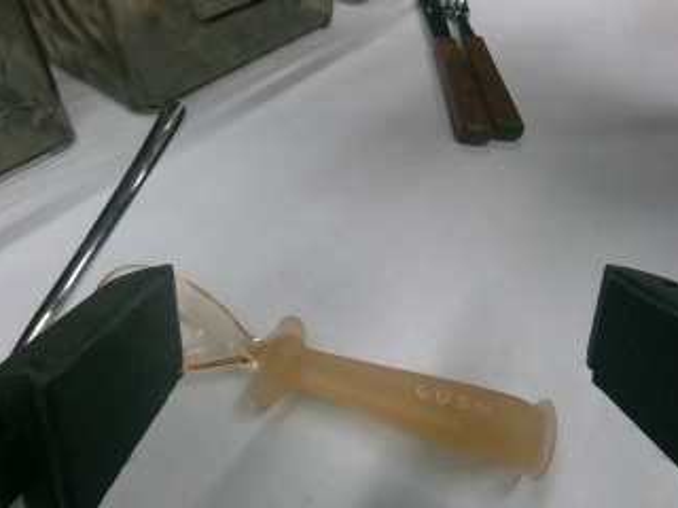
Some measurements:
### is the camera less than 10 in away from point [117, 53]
yes

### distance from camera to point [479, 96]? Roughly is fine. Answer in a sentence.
The camera is separated from point [479, 96] by 9 in.

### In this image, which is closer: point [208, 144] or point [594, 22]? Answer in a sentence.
Between point [208, 144] and point [594, 22], the one more in the foreground is point [208, 144].

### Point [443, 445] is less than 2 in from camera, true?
no

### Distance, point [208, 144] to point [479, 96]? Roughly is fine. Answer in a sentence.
The distance separating point [208, 144] and point [479, 96] is roughly 5 in.

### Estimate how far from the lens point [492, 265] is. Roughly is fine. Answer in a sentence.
Point [492, 265] sits 7 in from the camera.

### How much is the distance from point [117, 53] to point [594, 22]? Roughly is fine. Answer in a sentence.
Point [117, 53] and point [594, 22] are 13 in apart.

